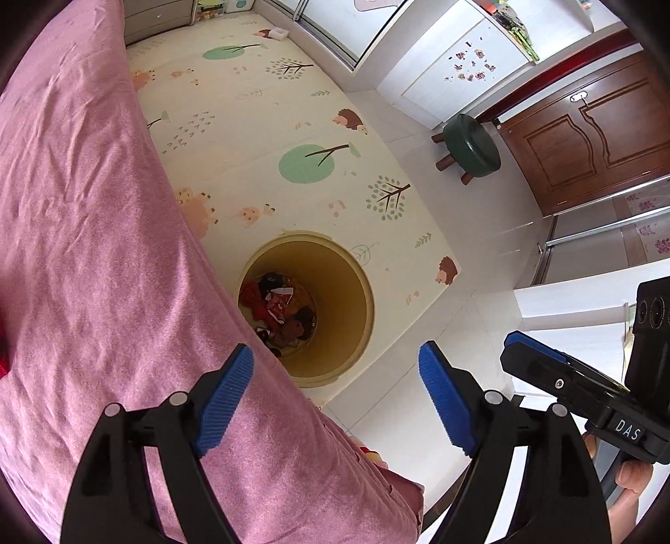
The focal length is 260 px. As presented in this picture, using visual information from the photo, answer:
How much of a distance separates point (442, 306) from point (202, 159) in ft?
3.422

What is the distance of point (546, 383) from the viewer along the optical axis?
0.099 m

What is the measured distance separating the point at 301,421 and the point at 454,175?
137.4 centimetres

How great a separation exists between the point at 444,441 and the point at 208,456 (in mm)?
1136

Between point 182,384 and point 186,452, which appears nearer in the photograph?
point 186,452

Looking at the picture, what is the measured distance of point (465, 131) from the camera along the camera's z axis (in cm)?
93.5

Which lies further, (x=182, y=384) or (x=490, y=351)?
(x=490, y=351)

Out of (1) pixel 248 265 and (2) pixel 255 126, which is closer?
(1) pixel 248 265

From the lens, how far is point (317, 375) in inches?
18.07

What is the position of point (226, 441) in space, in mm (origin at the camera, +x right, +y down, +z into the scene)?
(-88, 130, 164)

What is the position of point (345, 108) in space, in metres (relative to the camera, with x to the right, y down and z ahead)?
(0.042, -0.746, 0.944)

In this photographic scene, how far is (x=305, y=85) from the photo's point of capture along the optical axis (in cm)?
88.1

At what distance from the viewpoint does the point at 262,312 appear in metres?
0.663

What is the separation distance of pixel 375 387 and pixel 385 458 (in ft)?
1.021

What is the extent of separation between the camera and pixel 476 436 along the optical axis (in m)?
0.060

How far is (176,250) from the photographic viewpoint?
7.35 inches

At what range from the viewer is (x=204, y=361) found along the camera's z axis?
0.173m

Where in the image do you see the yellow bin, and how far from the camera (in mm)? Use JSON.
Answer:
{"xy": [356, 285], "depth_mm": 551}
